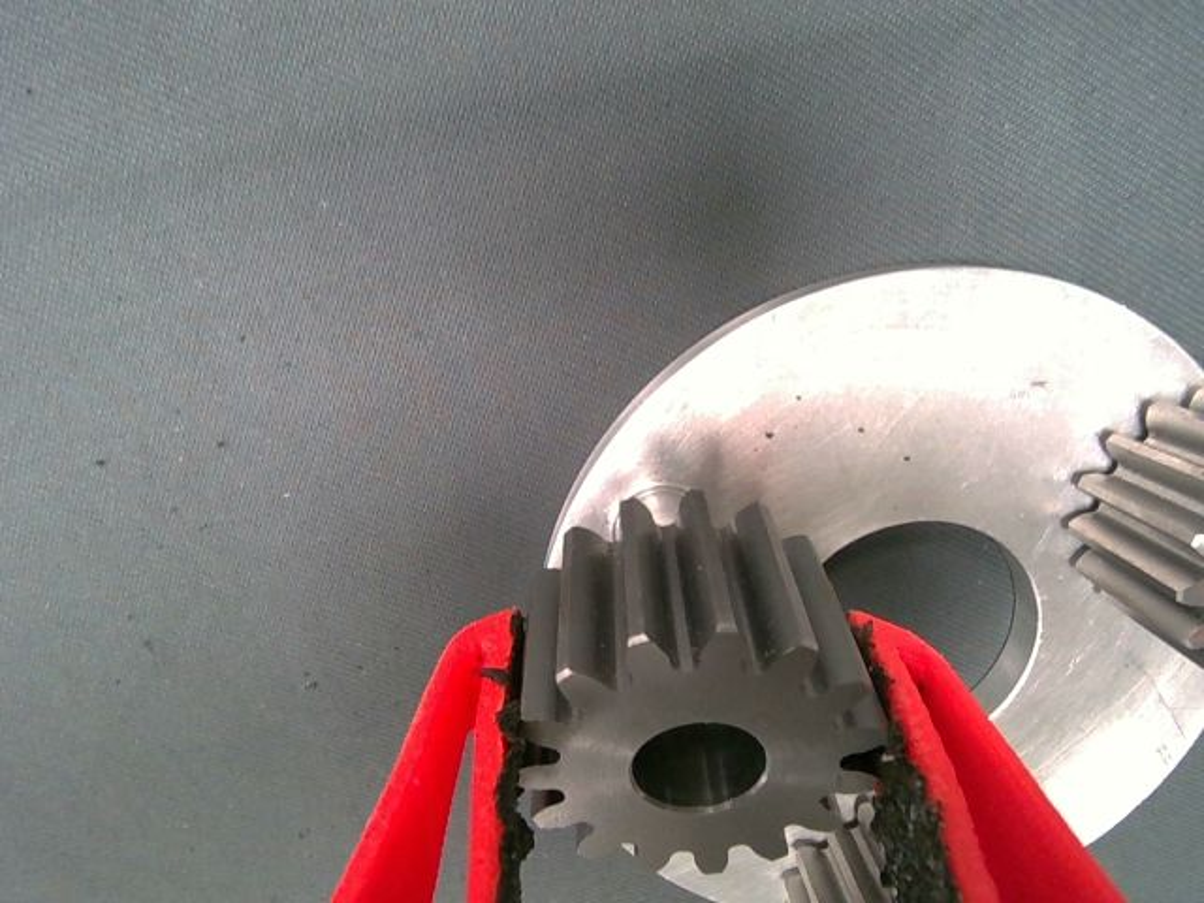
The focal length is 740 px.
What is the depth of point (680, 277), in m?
0.122
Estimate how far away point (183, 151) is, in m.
0.110
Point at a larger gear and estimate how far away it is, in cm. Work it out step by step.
Location: (700, 700)
Edges: (523, 683), (870, 683)
Span in the image = 870 - 523 = 347 px
Actual span ≈ 3.6 cm
Depth = focal length * actual span / span in the image = 740 * 3.6 / 347 = 7.7 cm
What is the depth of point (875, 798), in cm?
8.3
